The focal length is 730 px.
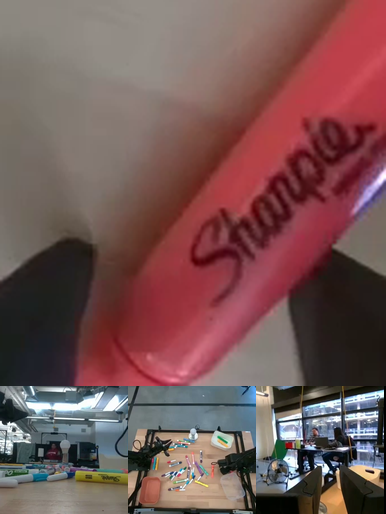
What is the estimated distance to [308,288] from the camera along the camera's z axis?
0.315 feet

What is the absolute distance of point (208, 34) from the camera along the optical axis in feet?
0.25

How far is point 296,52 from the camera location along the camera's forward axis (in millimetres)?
78

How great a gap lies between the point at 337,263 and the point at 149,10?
0.04 metres

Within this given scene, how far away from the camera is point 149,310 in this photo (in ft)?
0.29

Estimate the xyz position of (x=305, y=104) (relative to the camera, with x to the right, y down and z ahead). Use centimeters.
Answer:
(1.1, -0.9, 7.7)

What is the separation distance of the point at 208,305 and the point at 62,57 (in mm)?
33

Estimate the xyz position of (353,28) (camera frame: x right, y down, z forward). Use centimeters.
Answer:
(1.6, -1.6, 7.4)

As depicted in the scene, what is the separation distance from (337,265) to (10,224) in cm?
4.0

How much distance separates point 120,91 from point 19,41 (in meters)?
0.01

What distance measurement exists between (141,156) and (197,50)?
0.046ft

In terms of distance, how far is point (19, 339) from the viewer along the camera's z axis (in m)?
0.07

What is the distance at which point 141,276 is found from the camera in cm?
8.9

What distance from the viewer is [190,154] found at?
85mm

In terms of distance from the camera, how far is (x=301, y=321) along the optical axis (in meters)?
0.10

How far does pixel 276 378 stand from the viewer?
4.71 inches

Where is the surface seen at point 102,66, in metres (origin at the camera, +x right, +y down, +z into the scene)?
(-0.009, -0.013, 0.074)
